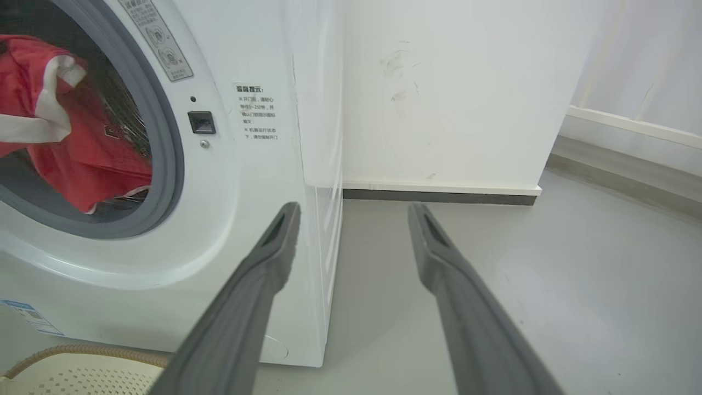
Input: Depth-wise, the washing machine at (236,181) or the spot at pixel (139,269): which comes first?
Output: the washing machine at (236,181)
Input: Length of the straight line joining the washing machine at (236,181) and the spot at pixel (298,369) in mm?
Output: about 427 millimetres
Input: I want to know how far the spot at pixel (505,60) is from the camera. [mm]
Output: about 732 millimetres
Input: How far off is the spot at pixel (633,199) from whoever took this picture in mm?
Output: about 989 millimetres
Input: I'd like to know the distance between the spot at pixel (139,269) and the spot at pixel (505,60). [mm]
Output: about 955 millimetres
